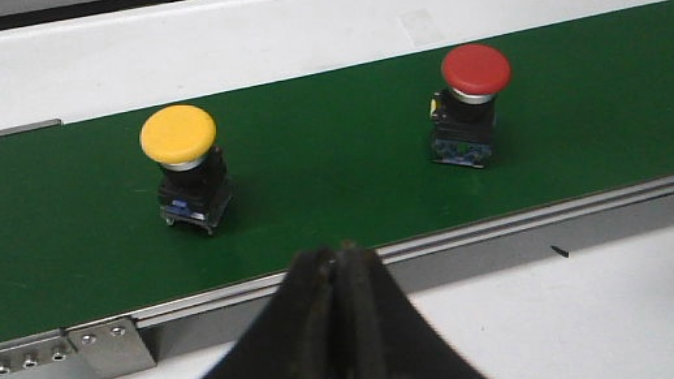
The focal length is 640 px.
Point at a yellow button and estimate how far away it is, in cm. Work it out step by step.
Location: (178, 134)
Endpoints: (141, 134), (215, 134)
Size in the image = 215 − 141 = 74 px
Physical size ≈ 3.7 cm
Depth = focal length × physical size ÷ size in the image = 640 × 3.7 ÷ 74 = 32.0 cm
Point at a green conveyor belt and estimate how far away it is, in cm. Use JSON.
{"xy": [53, 238], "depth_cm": 37.6}
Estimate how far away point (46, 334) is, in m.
0.339
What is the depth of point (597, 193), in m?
0.392
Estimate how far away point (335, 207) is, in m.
0.387
